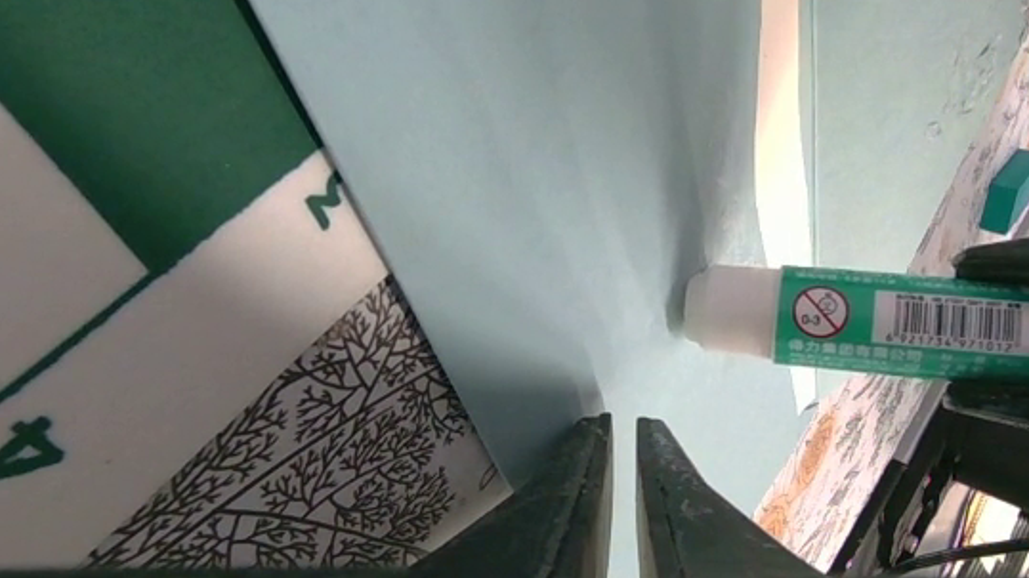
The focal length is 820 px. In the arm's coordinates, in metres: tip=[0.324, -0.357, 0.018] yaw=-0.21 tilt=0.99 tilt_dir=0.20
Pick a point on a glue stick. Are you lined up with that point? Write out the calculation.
Glue stick: at (810, 317)
Going straight down, the gripper lands at: (591, 424)
Gap right in the picture ≈ 0.031 m
Gap up in the picture ≈ 0.018 m
Picture right, in the arm's axes = (cos(yaw), sin(yaw)) = (cos(-0.21), sin(-0.21)) = (0.978, -0.208)
Picture up, in the arm's axes = (-sin(yaw), cos(yaw)) = (0.208, 0.978)
Move = gap right × picture right + gap up × picture up = 0.031 × (0.978, -0.208) + 0.018 × (0.208, 0.978) = (0.034, 0.011) m
Target = tip + move = (0.324, -0.357) + (0.034, 0.011) = (0.358, -0.346) m
Distance to move = √(0.034² + 0.011²) = 0.036 m
Lined up (within 0.02 m)? 0.036 ≥ 0.02, so no
